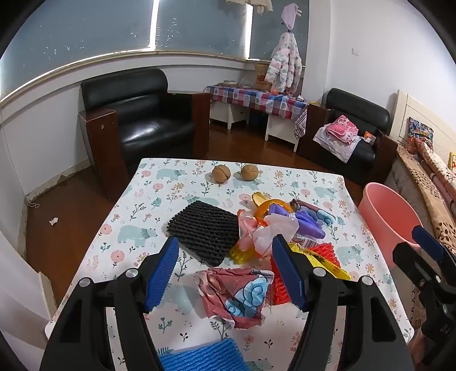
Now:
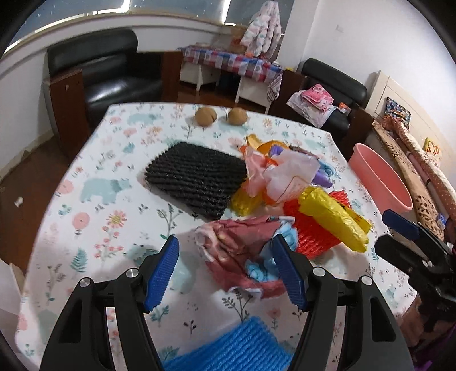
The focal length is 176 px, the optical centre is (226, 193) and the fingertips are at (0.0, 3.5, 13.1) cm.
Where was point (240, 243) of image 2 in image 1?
[223, 287]
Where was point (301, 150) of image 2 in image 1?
[302, 203]
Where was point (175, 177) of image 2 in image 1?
[188, 233]
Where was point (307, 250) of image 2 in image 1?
[279, 297]
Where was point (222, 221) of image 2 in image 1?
[215, 269]
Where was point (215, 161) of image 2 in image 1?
[220, 221]
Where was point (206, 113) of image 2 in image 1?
[220, 171]
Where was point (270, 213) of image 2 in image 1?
[261, 262]
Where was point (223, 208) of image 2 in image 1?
[221, 258]
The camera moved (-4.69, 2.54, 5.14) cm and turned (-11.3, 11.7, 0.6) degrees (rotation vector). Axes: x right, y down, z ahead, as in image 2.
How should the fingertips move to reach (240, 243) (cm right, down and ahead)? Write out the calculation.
Same point in image 1: (223, 287)
Lens distortion: significant, but it mostly cancels in the depth
Without the rotation = (223, 287) rotated by (11.3, -11.7, -0.6) degrees = (189, 248)
Disparity in x = 189 - 240 = -51 px
Pixels from centre = 189 - 226 = -37 px
Depth = (focal length * move right - pixels from centre * move ahead) / disparity = (176 * (-4.69) - (-37) * 5.14) / (-51) = (-825.44 - (-190.18)) / (-51) = -635.26 / (-51) = 12.5 cm
Right of the camera = (x - centre x) * depth / focal length = (240 - 226) * 12.5 / 176 = 1.0 cm
Down from the camera = (y - centre y) * depth / focal length = (243 - 193) * 12.5 / 176 = 3.6 cm
From the fingertips = (right, down, depth) - fingertips = (1.0, 3.6, 12.5) - (0.0, 3.5, 13.1) = (1.0, 0.1, -0.6) cm
Between the fingers? yes
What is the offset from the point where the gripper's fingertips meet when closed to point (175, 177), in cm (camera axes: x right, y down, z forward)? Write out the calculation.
Same point in image 1: (188, 233)
Lens distortion: small
Without the rotation = (188, 233) rotated by (11.3, -11.7, -0.6) degrees = (150, 200)
Disparity in x = 150 - 175 = -25 px
Pixels from centre = 150 - 226 = -76 px
Depth = (focal length * move right - pixels from centre * move ahead) / disparity = (176 * (-4.69) - (-76) * 5.14) / (-25) = (-825.44 - (-390.64)) / (-25) = -434.8 / (-25) = 17.4 cm
Right of the camera ~ -5.3 cm
Down from the camera ~ -1.6 cm
From the fingertips = (right, down, depth) - fingertips = (-5.3, -1.6, 17.4) - (0.0, 3.5, 13.1) = (-5.3, -5.1, 4.3) cm
Between the fingers? no
